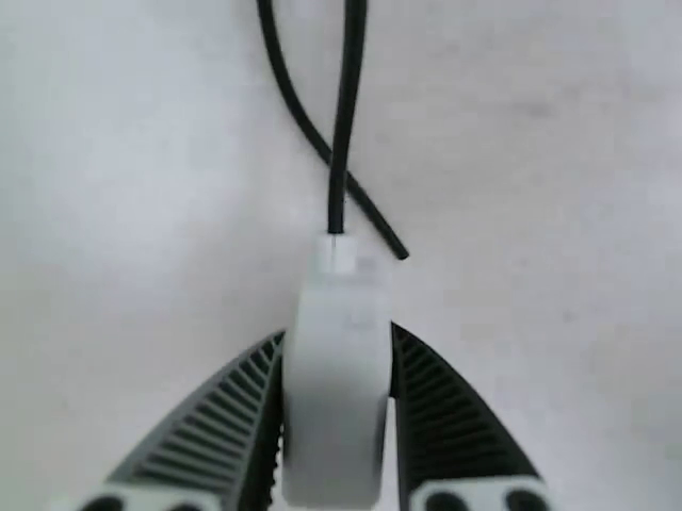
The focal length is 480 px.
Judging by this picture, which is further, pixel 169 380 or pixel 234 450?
pixel 169 380

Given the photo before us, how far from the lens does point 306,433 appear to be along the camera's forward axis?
0.105 meters

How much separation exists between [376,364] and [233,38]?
80 millimetres

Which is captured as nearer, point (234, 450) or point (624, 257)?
point (234, 450)

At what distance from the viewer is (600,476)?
0.188 m

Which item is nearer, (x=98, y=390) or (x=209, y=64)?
(x=209, y=64)

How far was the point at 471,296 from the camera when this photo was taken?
0.477ft

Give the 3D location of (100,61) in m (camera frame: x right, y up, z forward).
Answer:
(-0.055, 0.044, 0.111)

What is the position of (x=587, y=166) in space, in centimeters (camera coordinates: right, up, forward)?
(6.5, 2.3, 12.7)

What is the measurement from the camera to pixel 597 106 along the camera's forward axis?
12.0 centimetres

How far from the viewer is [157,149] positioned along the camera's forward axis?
4.75 inches

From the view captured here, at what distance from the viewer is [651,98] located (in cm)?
11.9

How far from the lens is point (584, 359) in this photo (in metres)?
0.159

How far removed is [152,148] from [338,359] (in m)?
0.070

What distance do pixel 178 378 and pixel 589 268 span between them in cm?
13.2

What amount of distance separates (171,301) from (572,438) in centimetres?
14.9

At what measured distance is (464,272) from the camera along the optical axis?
0.141 metres
